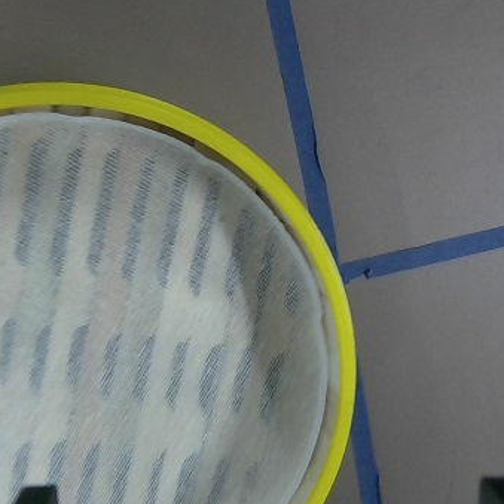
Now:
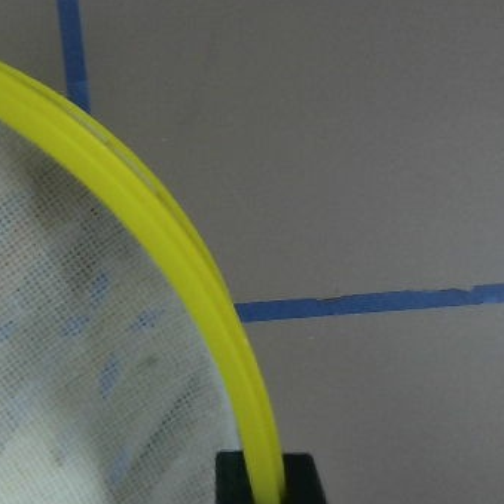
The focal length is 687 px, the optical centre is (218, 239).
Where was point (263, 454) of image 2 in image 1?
moved
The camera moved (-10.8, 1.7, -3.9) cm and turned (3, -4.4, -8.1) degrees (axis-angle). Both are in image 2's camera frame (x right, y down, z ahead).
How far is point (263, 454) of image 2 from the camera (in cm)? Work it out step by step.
Same point in image 1: it moved, so can't triangulate
Estimated depth ≈ 13.7 cm
